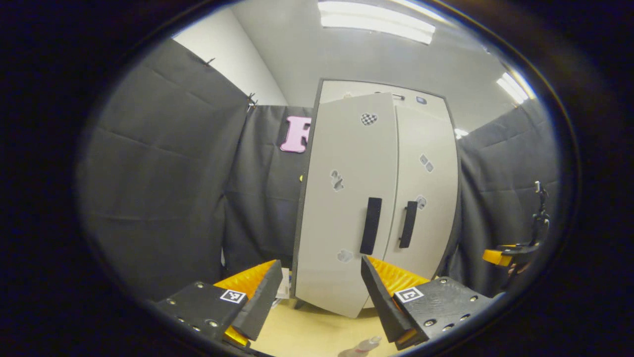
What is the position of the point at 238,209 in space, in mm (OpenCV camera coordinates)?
(-514, 210, 938)

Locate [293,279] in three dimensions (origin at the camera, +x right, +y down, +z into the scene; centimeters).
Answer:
(-8.5, 40.5, 47.0)

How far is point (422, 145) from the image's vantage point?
38.7cm

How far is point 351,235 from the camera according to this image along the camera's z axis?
1.365ft

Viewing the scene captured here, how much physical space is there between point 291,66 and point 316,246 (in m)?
2.421

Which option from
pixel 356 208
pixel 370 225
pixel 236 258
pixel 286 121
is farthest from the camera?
pixel 286 121

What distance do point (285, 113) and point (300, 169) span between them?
1.793 ft

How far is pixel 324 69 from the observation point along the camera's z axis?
5.523ft

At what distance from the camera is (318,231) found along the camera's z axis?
1.525 ft

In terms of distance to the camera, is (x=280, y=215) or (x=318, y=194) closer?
(x=318, y=194)

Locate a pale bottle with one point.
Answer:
[360,346]

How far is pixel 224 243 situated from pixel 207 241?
0.547ft

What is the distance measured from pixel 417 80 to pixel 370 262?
2581mm

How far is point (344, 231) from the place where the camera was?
0.429m

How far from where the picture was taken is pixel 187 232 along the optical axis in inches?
24.27

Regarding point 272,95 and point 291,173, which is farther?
point 272,95

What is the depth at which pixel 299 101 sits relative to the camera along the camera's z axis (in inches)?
102.91

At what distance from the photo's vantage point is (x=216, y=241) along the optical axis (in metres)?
0.814
